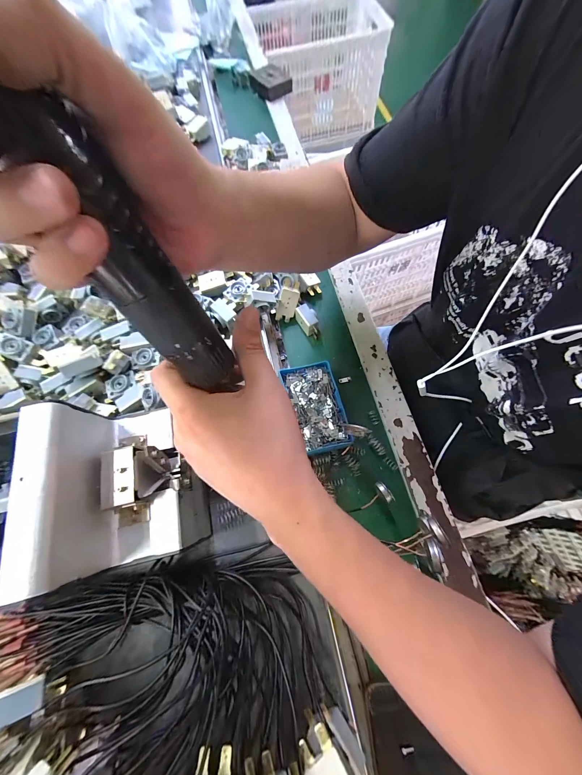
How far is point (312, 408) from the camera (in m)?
0.35
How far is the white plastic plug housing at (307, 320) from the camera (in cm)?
40.9
